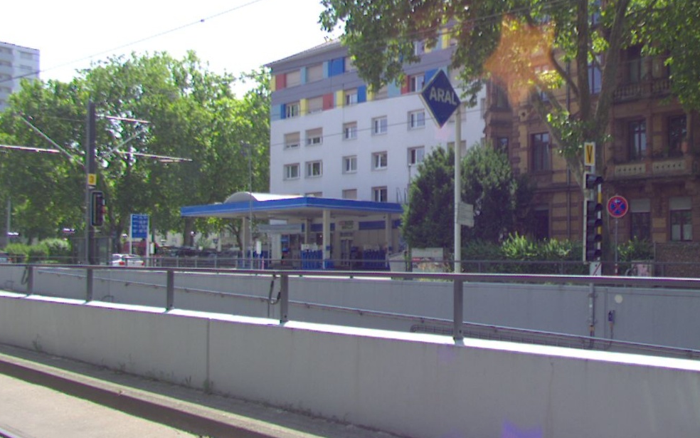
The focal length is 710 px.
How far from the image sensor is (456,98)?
25.8m

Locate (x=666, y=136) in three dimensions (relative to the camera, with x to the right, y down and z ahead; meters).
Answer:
(14.53, -3.70, 31.10)

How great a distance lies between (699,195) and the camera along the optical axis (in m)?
29.6

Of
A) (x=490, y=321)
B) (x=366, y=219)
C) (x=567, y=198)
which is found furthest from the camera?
(x=366, y=219)

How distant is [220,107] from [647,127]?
51.1m

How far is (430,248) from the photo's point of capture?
33.4 m

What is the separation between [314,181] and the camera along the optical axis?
6435cm

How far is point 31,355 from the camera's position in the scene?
386 inches

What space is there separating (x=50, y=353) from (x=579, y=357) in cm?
858

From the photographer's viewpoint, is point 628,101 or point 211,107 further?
point 211,107

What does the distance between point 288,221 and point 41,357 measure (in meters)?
56.1

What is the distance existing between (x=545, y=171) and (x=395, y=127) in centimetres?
2274

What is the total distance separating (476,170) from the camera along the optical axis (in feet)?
108

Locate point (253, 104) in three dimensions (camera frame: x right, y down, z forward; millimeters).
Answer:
(-9846, -11656, 76399)

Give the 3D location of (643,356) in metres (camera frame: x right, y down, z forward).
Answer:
(5.04, 2.29, 11.63)

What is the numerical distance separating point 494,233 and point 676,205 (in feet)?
27.4

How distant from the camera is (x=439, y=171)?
1326 inches

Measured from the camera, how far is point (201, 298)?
22.3 meters

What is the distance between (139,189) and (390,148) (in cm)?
2956

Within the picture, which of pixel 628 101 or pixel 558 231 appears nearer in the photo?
pixel 628 101

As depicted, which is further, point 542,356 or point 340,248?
point 340,248

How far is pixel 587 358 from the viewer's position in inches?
490

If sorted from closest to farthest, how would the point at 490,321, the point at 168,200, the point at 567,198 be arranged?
the point at 490,321 → the point at 567,198 → the point at 168,200
